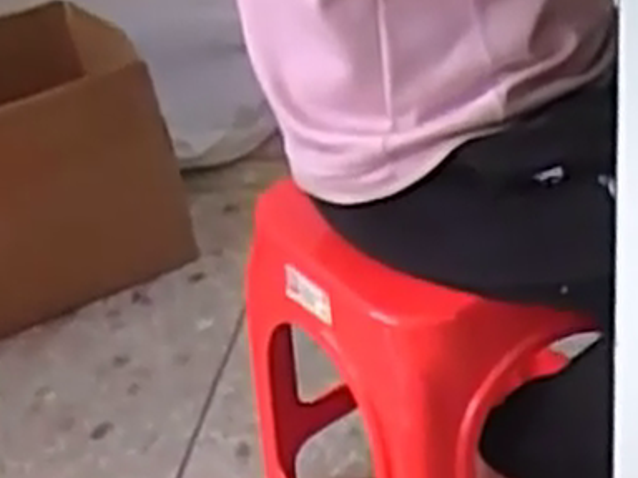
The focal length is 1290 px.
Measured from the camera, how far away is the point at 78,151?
1.780 metres

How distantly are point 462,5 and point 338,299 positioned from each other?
0.916ft

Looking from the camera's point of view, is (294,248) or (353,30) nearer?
(353,30)

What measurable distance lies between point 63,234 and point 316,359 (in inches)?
16.92

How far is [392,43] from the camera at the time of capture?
984 mm

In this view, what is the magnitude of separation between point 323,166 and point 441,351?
0.181 meters

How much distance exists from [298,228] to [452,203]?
19.6 centimetres

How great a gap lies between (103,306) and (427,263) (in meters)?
0.981

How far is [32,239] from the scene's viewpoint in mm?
1768

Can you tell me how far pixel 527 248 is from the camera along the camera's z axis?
99.3 cm

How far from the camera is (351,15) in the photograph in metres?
0.975

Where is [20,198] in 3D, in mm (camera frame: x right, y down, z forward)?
(-384, -51, 1761)

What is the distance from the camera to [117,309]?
1931mm

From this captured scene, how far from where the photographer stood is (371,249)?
1.077m

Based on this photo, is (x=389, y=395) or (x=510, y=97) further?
(x=389, y=395)

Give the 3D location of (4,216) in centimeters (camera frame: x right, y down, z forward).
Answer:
(-40.5, -2.7, 176.1)

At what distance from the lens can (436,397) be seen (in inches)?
43.54

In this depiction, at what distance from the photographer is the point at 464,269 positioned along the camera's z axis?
1035mm

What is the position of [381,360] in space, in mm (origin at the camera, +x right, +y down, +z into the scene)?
(54, 105, 1102)

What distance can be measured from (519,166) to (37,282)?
100.2cm
